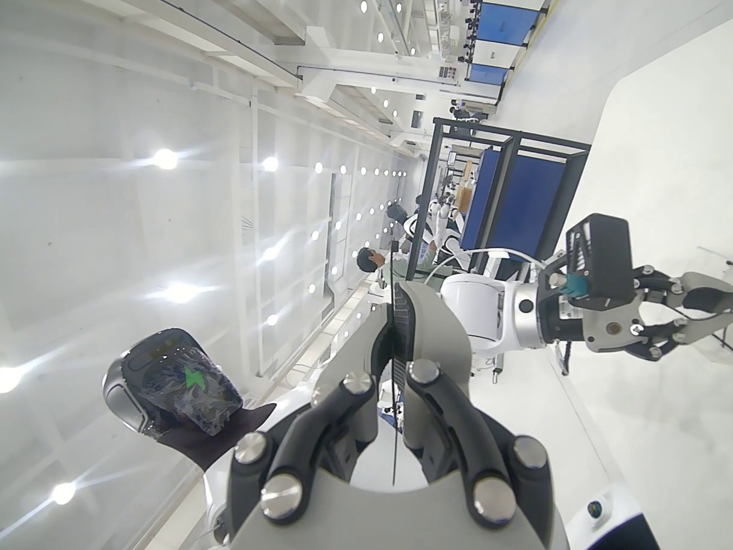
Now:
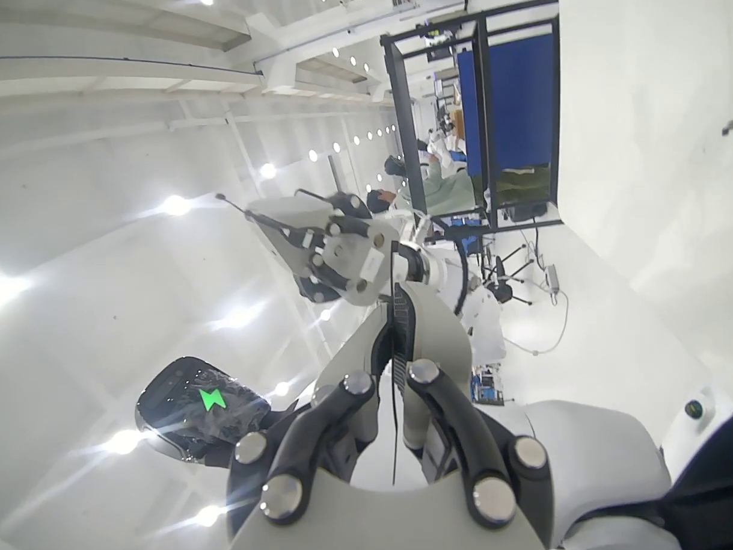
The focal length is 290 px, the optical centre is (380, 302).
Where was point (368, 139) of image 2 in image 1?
[374, 174]
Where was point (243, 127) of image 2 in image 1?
[263, 116]
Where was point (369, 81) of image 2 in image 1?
[393, 126]
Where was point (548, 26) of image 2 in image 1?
[564, 159]
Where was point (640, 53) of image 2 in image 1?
[638, 233]
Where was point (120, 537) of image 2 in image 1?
out of view
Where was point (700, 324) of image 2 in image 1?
[630, 435]
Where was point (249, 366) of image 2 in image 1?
hidden
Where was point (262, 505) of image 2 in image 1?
on the gripper
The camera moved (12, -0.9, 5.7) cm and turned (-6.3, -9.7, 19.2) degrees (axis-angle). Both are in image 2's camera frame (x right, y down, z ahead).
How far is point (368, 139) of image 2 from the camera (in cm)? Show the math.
Match in image 1: (374, 174)
Lens distortion: small
Without the rotation = (374, 174) rotated by (6.3, 9.7, -19.2) degrees = (374, 136)
Parallax in x = 374 − 368 = 6 px, too small to triangulate
Depth ≈ 693.1 cm
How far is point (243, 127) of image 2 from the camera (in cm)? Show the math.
Match in image 1: (263, 116)
Lens distortion: small
Without the rotation = (263, 116) rotated by (6.3, 9.7, -19.2) degrees = (252, 126)
Parallax in x = 252 − 243 = 9 px, too small to triangulate
Depth ≈ 450.2 cm
